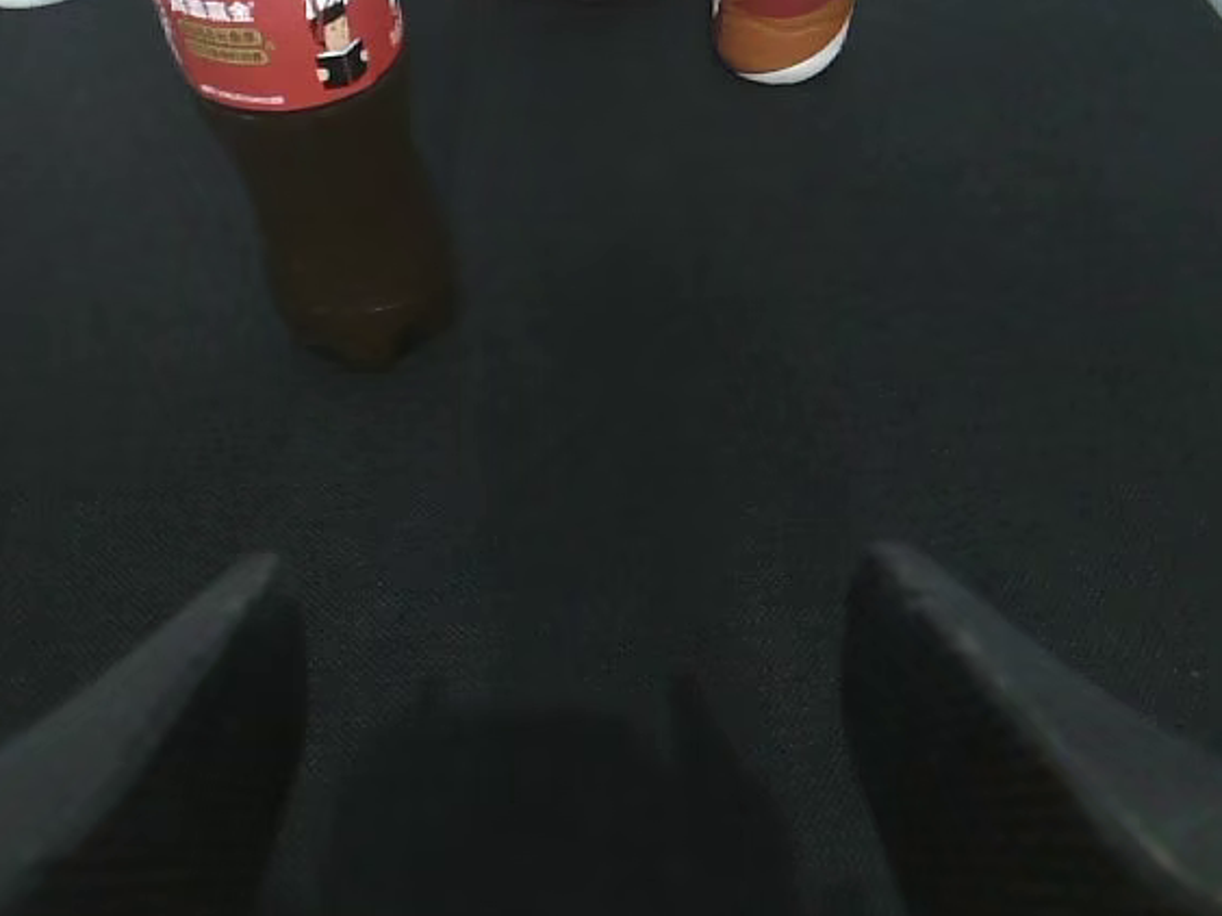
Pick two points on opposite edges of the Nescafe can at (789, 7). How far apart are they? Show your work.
Physical span: about 4.3 cm
Edges: (713, 7), (854, 7)
Span in the image = 854 - 713 = 141 px
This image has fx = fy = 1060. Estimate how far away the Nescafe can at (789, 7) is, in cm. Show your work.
Depth = focal length * physical span / span in the image = 1060 * 4.3 / 141 = 32.3 cm
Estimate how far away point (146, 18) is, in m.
0.375
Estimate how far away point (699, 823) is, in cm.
20.9
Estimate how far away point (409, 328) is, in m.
0.273
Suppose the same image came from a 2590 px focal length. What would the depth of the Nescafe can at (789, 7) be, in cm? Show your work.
Depth = focal length * physical span / span in the image = 2590 * 4.3 / 141 = 79.0 cm
